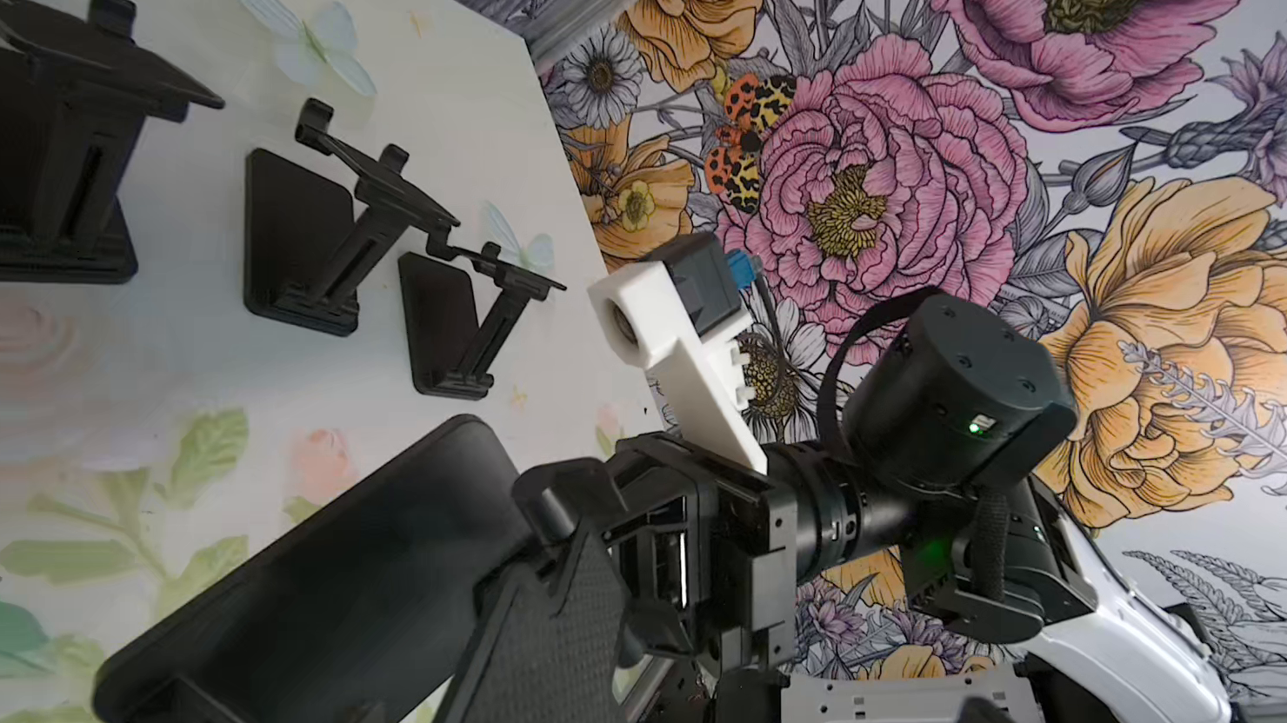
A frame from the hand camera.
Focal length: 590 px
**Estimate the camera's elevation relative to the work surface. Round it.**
The camera is at 38 cm.

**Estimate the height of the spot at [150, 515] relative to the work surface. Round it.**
Its height is 0 cm.

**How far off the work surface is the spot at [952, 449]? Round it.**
Its height is 36 cm.

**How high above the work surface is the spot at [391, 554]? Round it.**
Its height is 23 cm.

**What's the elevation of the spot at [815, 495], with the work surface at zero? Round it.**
It's 31 cm up.

